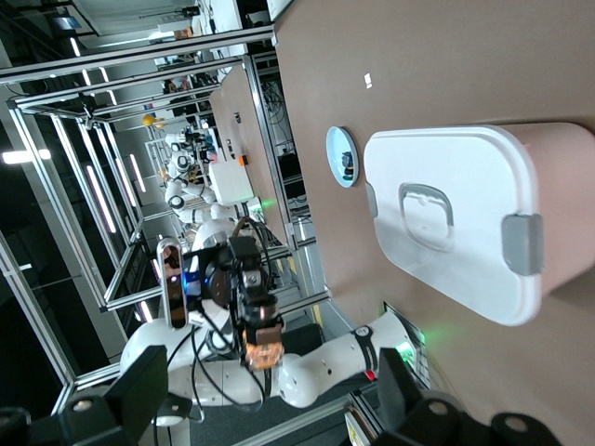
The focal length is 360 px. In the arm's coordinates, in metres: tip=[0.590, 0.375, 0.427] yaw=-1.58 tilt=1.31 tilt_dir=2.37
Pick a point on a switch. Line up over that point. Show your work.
Switch: pixel (262, 339)
Going straight down, the gripper lands: right of the image
Gap right in the image: about -0.075 m
Gap up in the image: about -0.162 m
Image right, in the arm's axes = (cos(yaw), sin(yaw)) = (cos(-1.58), sin(-1.58)) = (-0.009, -1.000)
Image up, in the arm's axes = (-sin(yaw), cos(yaw)) = (1.000, -0.009)
Move = gap right * image right + gap up * image up = -0.075 * (-0.009, -1.000) + (-0.162) * (1.000, -0.009) = (-0.161, 0.076) m
Target = tip + move = (0.590, 0.375) + (-0.161, 0.076) = (0.429, 0.451) m
Distance to move = sqrt((-0.161)^2 + 0.076^2) = 0.178 m
Lined up before moving (within 0.02 m)? 0.178 >= 0.02, so no
